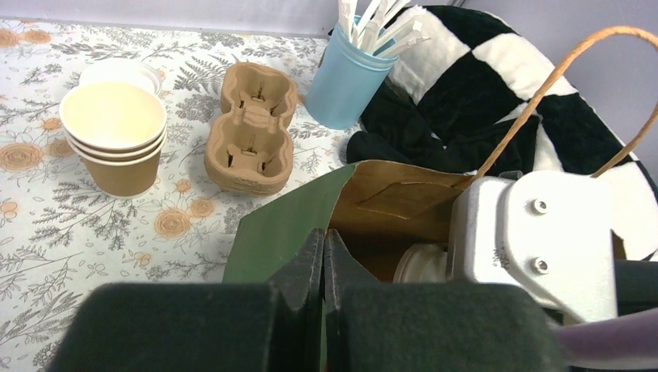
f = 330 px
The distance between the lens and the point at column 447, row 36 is 604 mm.
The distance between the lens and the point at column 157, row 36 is 560 mm.
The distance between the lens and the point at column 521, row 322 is 32 mm.
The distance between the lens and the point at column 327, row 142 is 577 mm.
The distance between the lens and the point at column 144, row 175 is 363 mm.
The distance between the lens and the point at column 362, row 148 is 543 mm.
